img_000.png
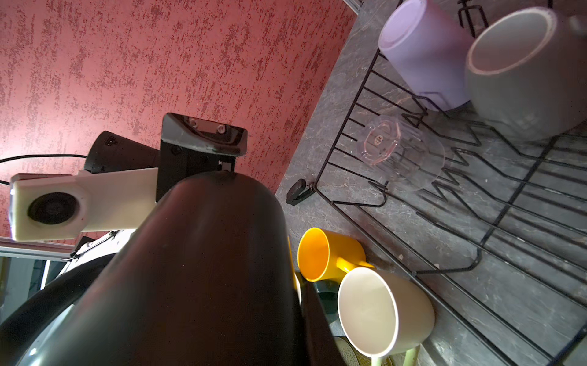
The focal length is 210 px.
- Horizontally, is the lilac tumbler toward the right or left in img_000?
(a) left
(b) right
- b
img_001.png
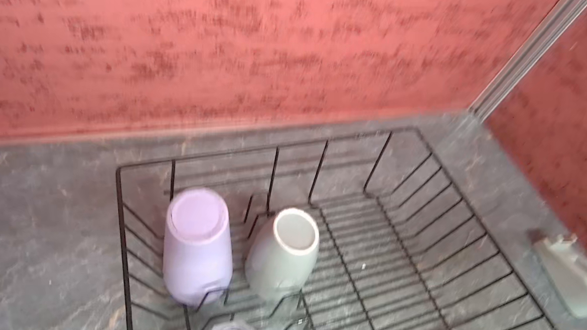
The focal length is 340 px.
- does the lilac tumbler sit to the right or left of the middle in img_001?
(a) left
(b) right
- a
